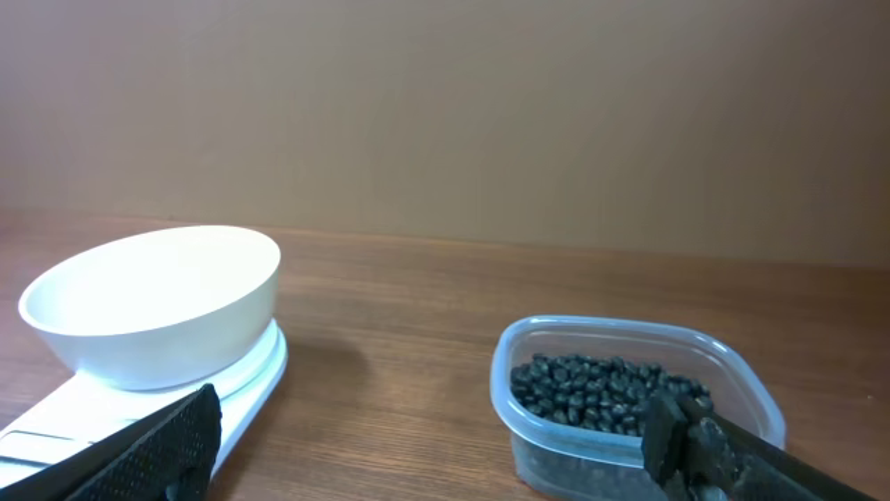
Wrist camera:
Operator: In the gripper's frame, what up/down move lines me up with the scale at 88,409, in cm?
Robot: Down by 16.1cm
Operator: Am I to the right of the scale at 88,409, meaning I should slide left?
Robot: Yes
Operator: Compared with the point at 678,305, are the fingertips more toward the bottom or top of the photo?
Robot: Bottom
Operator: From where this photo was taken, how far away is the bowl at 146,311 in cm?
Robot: Around 39.0cm
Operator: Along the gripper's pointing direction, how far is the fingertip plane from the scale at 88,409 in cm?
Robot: Around 16.4cm
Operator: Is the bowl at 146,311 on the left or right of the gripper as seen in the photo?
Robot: Left
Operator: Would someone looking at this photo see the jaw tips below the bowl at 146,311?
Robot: Yes
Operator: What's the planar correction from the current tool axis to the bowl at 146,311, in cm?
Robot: Left by 25.7cm, down by 13.9cm
